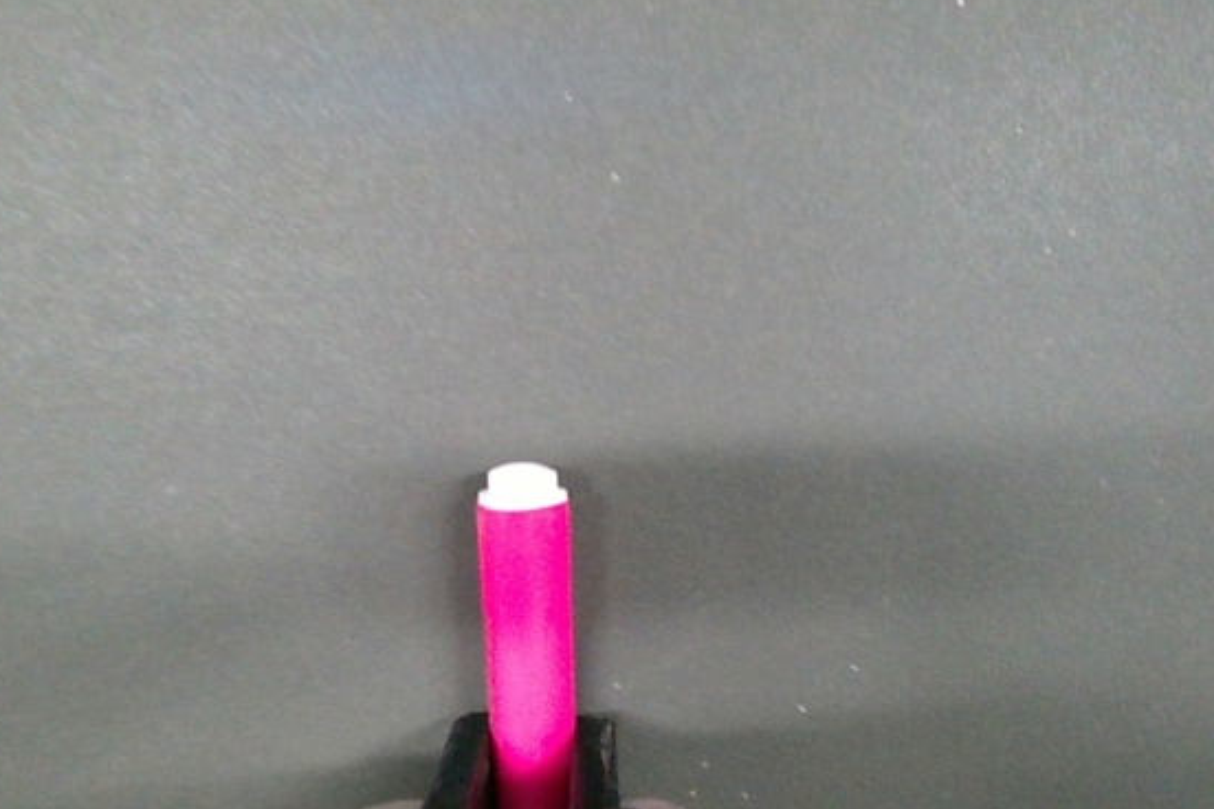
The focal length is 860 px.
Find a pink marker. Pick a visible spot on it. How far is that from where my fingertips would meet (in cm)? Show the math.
Where the fingertips would meet: at (536, 806), depth ≈ 16.4 cm
Pink marker: at (531, 618), depth ≈ 14.1 cm
Ahead = object depth − fingertip depth = 14.1 − 16.4 = -2.3 cm
Right of the fingertips ≈ 0.1 cm
Down from the fingertips ≈ -4.0 cm
Total distance = √(ahead² + right² + down²) = √((-2.3)² + 0.1² + (-4.0)²) = 4.6 cm
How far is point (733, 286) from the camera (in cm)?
15.1
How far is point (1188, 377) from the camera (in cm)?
16.0
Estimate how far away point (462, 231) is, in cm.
14.6
